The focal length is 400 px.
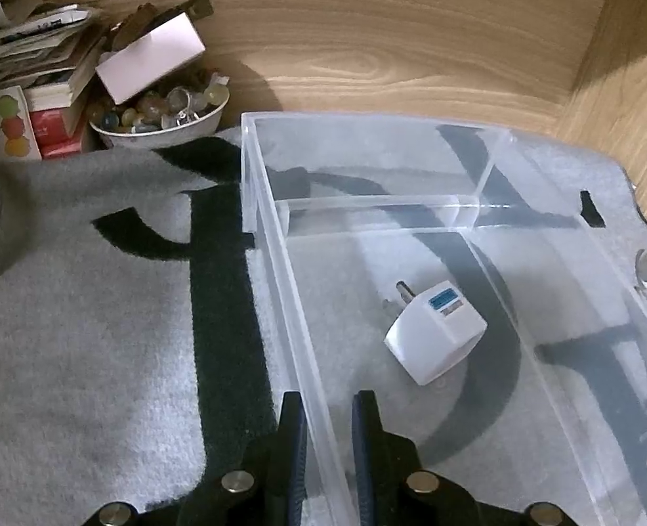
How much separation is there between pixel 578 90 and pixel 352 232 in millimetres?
388

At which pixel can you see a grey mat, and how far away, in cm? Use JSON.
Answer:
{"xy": [81, 339], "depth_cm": 17.1}

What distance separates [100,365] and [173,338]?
0.129 ft

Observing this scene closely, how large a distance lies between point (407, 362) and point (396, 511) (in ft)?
0.360

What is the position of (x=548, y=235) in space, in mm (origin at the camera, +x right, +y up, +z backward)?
(123, 18, -197)

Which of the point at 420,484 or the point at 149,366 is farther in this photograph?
the point at 149,366

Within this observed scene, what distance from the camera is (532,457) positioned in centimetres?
16.1

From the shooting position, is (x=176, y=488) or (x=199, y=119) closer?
(x=176, y=488)

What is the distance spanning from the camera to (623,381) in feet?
0.501

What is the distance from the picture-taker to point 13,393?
0.479 ft

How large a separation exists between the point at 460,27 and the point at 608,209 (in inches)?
9.27

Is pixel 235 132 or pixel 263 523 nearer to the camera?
pixel 263 523

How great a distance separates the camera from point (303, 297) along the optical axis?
0.209 meters

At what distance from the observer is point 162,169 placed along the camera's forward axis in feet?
0.810

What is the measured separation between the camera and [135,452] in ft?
0.465

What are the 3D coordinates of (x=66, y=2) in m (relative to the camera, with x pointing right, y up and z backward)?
(-0.202, 0.214, -0.222)

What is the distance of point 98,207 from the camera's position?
0.226 meters

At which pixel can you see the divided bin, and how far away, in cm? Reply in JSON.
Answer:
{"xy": [578, 299], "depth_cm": 17.7}

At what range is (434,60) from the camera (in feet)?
1.184
